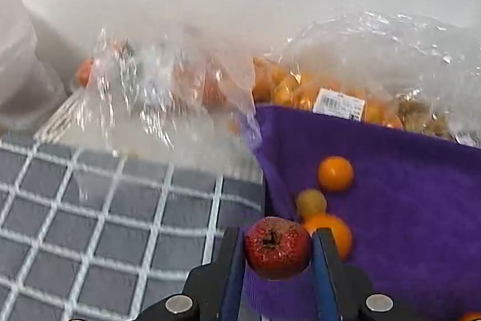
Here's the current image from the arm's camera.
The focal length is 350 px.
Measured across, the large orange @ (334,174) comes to 0.032m.
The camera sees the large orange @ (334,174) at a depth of 0.299m.
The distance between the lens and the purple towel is 0.276m.
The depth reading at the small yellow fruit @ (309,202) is 0.268m.
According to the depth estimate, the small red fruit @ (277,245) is 0.112m from the camera.
